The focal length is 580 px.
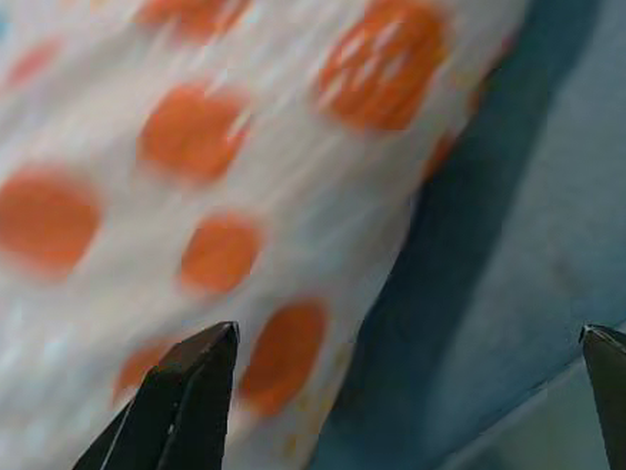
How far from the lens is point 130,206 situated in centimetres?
16.8

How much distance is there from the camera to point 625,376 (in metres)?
0.094

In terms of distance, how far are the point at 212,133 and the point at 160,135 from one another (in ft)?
0.047

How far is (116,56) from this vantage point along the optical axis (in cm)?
17.6

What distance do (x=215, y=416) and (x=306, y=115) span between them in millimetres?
94

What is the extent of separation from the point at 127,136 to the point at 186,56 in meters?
0.028

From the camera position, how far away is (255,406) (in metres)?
0.171

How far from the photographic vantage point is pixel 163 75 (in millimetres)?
168

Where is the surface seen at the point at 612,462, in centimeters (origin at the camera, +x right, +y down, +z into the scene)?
(5.3, 4.0, 9.7)

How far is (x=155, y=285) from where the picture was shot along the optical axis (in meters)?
0.164

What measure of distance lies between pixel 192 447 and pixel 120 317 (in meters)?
0.081

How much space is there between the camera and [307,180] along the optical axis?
0.565 feet

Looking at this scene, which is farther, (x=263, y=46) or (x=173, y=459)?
(x=263, y=46)

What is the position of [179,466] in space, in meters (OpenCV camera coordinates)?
(-0.019, 0.033, 0.082)

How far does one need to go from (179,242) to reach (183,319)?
0.071ft

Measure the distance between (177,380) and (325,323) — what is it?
10.1 centimetres

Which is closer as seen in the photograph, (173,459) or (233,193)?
(173,459)

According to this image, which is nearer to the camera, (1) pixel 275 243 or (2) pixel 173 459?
(2) pixel 173 459

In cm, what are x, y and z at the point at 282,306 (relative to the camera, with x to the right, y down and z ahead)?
(-0.9, 2.1, 17.3)

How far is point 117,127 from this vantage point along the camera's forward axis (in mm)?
169

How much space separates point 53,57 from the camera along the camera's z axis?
184 mm
